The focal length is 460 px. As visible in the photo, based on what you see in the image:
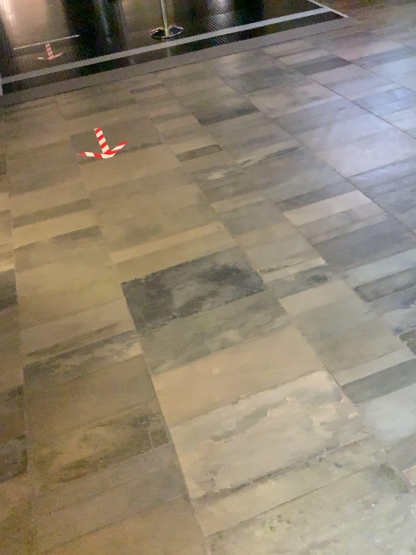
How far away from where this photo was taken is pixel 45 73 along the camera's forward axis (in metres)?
4.51

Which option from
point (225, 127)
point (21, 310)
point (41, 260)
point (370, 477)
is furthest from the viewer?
point (225, 127)

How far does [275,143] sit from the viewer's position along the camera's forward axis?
3.00 meters

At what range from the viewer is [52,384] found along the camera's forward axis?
5.69 ft

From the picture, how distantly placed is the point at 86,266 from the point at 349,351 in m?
1.28

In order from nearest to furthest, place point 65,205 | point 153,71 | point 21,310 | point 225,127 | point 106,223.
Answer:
point 21,310 → point 106,223 → point 65,205 → point 225,127 → point 153,71

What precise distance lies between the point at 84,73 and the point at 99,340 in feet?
11.4

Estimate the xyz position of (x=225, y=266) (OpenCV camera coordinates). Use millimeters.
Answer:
(85, -23, 2137)

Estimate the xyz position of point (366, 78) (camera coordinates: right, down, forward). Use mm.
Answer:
(1257, -1528, 3639)

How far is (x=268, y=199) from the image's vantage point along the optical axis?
99.0 inches

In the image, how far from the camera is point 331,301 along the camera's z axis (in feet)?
6.24

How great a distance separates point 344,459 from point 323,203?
1403mm

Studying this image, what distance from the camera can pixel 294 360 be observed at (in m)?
1.70

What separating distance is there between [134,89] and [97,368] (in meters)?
3.03

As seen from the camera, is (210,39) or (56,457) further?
(210,39)

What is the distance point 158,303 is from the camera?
2006mm

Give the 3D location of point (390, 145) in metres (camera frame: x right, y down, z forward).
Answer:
(1.12, -0.77, 2.81)

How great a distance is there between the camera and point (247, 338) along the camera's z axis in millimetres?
1806

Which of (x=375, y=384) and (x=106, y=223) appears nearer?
(x=375, y=384)

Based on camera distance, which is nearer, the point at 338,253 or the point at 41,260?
the point at 338,253

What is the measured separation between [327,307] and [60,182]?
190 centimetres

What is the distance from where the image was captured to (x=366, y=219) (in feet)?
7.50

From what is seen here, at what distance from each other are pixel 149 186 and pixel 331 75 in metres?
2.02
